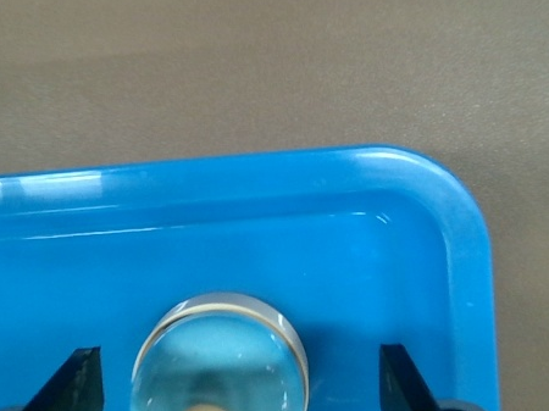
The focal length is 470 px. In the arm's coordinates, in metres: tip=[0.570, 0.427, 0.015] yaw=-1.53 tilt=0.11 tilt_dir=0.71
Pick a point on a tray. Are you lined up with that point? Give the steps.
Tray: pixel (6, 272)
Spot straight below the gripper: (240, 354)
Gap right in the picture: about -0.094 m
Gap up in the picture: about 0.025 m
Picture right, in the arm's axes = (cos(yaw), sin(yaw)) = (cos(-1.53), sin(-1.53)) = (0.041, -0.999)
Picture up, in the arm's axes = (-sin(yaw), cos(yaw)) = (0.999, 0.041)
Move = gap right * picture right + gap up * picture up = -0.094 * (0.041, -0.999) + 0.025 * (0.999, 0.041) = (0.021, 0.095) m
Target = tip + move = (0.570, 0.427) + (0.021, 0.095) = (0.591, 0.522) m
Distance to move = sqrt(0.021^2 + 0.095^2) = 0.097 m
Lined up (within 0.02 m)? 0.097 >= 0.02, so no
